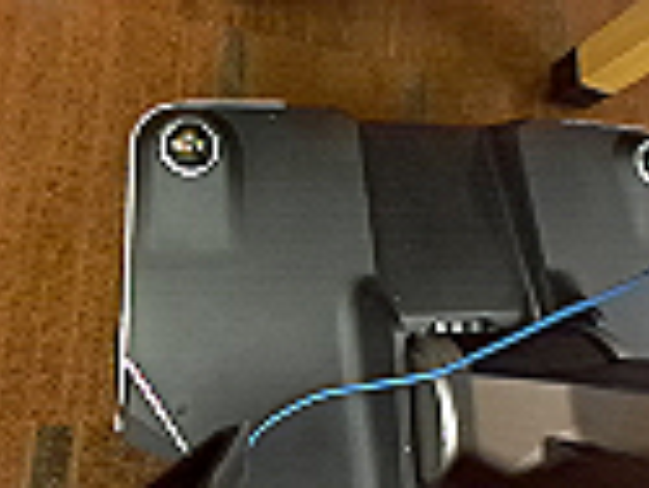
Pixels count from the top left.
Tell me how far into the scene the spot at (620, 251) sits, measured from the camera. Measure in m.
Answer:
0.539 metres
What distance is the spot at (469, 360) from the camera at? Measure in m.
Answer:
0.337 metres
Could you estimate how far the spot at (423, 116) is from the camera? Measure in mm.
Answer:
847 millimetres
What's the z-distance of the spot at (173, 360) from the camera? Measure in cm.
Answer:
39.9 centimetres
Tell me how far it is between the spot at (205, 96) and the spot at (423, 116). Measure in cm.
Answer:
38.0 centimetres
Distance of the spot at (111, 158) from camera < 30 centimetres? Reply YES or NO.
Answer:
NO
